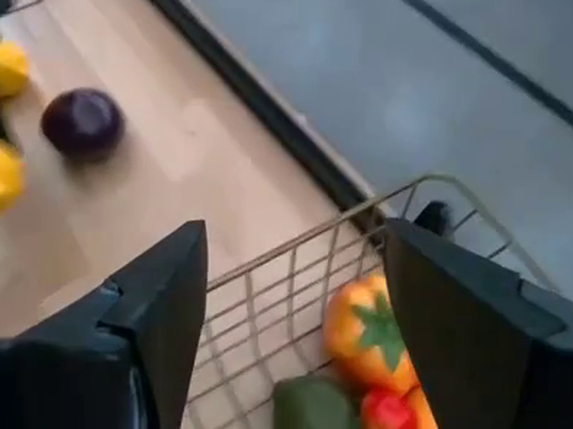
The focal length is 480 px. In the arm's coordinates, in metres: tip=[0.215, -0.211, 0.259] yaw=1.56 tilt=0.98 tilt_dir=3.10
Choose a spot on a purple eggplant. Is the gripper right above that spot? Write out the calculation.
Purple eggplant: at (83, 122)
Where the gripper would land: (247, 420)
Offset right in the picture: about -0.140 m
Offset up in the picture: about 0.210 m
Picture right, in the arm's axes = (cos(yaw), sin(yaw)) = (cos(1.56), sin(1.56)) = (0.011, 1.000)
Picture up, in the arm's axes = (-sin(yaw), cos(yaw)) = (-1.000, 0.011)
Move = offset right * picture right + offset up * picture up = -0.140 * (0.011, 1.000) + 0.210 * (-1.000, 0.011) = (-0.212, -0.138) m
Target = tip + move = (0.215, -0.211) + (-0.212, -0.138) = (0.003, -0.349) m
Length of the move = sqrt((-0.212)^2 + (-0.138)^2) = 0.253 m
Lined up (within 0.02 m)? 0.253 >= 0.02, so no
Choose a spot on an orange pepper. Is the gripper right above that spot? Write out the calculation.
Orange pepper: at (363, 331)
Where the gripper would land: (247, 420)
Offset right in the picture: about 0.071 m
Offset up in the picture: about 0.044 m
Picture right, in the arm's axes = (cos(yaw), sin(yaw)) = (cos(1.56), sin(1.56)) = (0.011, 1.000)
Picture up, in the arm's axes = (-sin(yaw), cos(yaw)) = (-1.000, 0.011)
Move = offset right * picture right + offset up * picture up = 0.071 * (0.011, 1.000) + 0.044 * (-1.000, 0.011) = (-0.043, 0.071) m
Target = tip + move = (0.215, -0.211) + (-0.043, 0.071) = (0.172, -0.140) m
Length of the move = sqrt((-0.043)^2 + 0.071^2) = 0.083 m
Lined up (within 0.02 m)? 0.083 >= 0.02, so no
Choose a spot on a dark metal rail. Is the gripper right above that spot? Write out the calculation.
Dark metal rail: at (277, 125)
Where the gripper would land: (247, 420)
Offset right in the picture: about 0.024 m
Offset up in the picture: about 0.239 m
Picture right, in the arm's axes = (cos(yaw), sin(yaw)) = (cos(1.56), sin(1.56)) = (0.011, 1.000)
Picture up, in the arm's axes = (-sin(yaw), cos(yaw)) = (-1.000, 0.011)
Move = offset right * picture right + offset up * picture up = 0.024 * (0.011, 1.000) + 0.239 * (-1.000, 0.011) = (-0.239, 0.027) m
Target = tip + move = (0.215, -0.211) + (-0.239, 0.027) = (-0.024, -0.184) m
Length of the move = sqrt((-0.239)^2 + 0.027^2) = 0.241 m
Lined up (within 0.02 m)? 0.241 >= 0.02, so no
